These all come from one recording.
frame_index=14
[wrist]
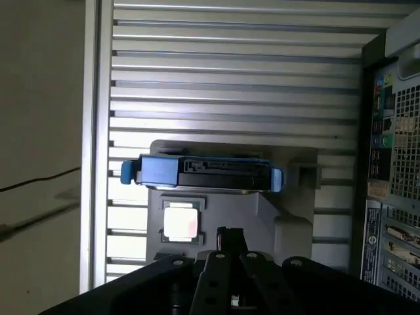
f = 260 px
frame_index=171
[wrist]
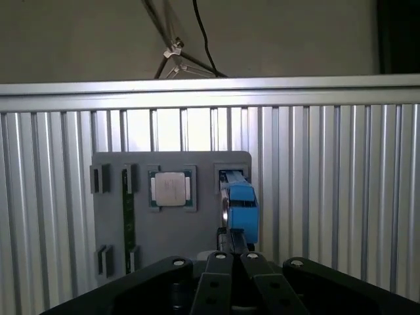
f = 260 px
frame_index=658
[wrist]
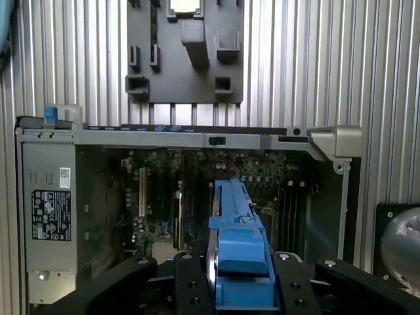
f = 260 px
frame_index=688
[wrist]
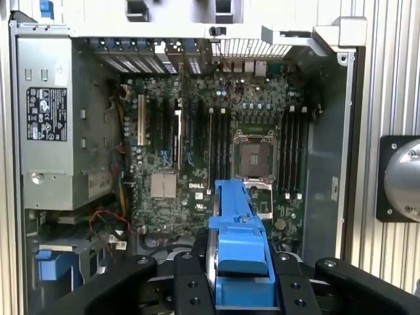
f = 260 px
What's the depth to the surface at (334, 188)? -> 33.9cm.
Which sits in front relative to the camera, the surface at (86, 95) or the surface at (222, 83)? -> The surface at (86, 95).
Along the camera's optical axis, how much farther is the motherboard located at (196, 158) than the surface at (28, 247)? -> 11.9cm.
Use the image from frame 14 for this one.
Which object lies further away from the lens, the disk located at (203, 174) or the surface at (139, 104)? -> The surface at (139, 104).
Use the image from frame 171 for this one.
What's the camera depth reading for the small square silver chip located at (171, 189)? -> 31.6cm.
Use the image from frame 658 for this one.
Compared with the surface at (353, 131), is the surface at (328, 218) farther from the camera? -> Yes.
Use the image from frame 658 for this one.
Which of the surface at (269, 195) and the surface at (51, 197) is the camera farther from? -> The surface at (269, 195).
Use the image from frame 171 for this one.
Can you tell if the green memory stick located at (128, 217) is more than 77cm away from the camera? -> No.
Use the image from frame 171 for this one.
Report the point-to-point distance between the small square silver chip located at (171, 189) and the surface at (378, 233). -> 28.1cm.
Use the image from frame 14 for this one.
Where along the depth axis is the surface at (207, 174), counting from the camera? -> 18.6cm.
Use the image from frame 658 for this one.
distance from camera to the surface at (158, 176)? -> 46.0cm.
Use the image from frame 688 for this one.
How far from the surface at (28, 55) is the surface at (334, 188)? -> 41.7cm.
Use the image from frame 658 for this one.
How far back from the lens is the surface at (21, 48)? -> 46.7cm.
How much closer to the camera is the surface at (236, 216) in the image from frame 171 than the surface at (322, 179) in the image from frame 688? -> 20.7cm.
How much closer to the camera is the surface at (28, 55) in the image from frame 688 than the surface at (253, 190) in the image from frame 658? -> 15.0cm.
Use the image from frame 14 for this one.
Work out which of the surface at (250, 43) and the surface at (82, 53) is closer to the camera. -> The surface at (250, 43).
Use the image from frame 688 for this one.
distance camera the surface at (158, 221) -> 47.1cm.
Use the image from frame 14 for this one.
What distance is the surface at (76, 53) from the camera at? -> 112.3cm.
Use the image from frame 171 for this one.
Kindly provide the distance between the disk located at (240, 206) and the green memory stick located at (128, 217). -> 18.8cm.
